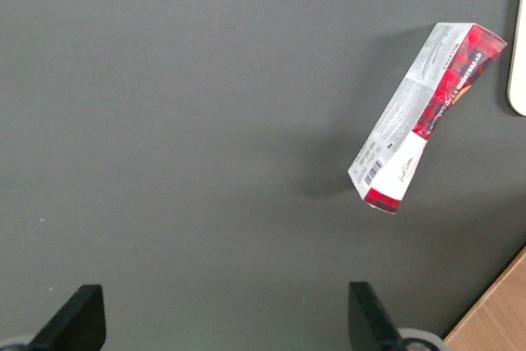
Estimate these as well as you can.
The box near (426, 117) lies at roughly 42.4 cm from the camera.
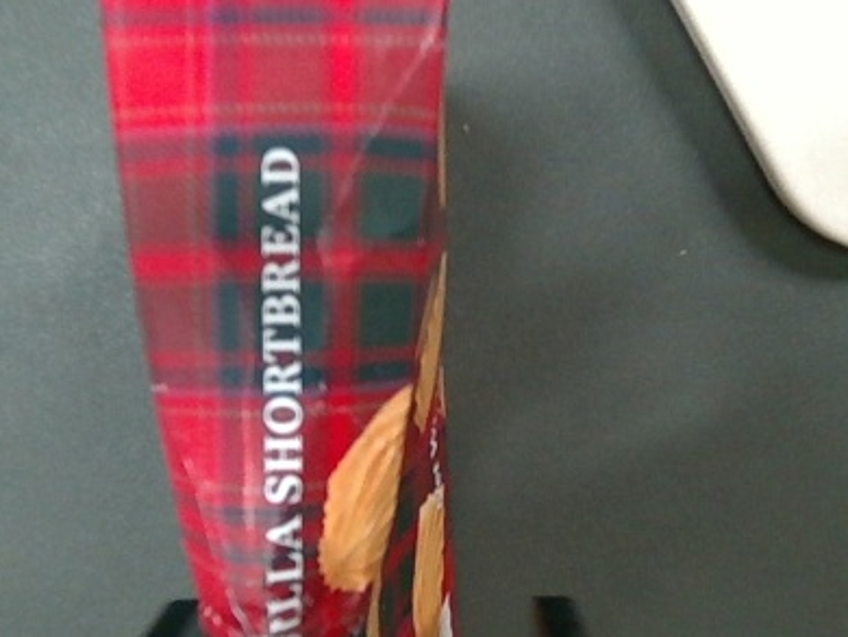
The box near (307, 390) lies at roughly 9.5 cm from the camera.
